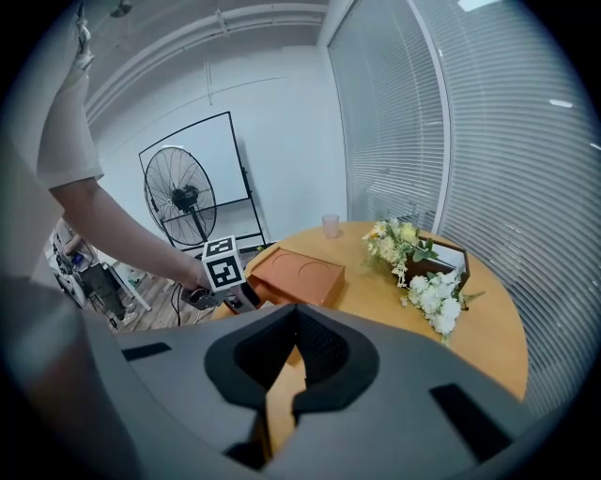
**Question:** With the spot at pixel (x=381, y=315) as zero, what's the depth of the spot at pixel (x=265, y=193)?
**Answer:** 146.0 cm farther.

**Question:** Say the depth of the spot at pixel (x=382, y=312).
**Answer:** 30.7 cm, roughly.

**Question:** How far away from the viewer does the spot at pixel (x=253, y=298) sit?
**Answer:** Around 35.5 cm.

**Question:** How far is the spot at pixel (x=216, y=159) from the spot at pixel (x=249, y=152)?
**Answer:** Straight line: 43.0 cm.

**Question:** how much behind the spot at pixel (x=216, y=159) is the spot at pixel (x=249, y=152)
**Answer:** The gap is 26.9 cm.

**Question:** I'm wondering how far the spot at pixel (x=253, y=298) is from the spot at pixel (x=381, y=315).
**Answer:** I'd say 33.8 cm.

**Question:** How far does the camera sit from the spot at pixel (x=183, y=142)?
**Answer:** Maybe 107.6 cm.

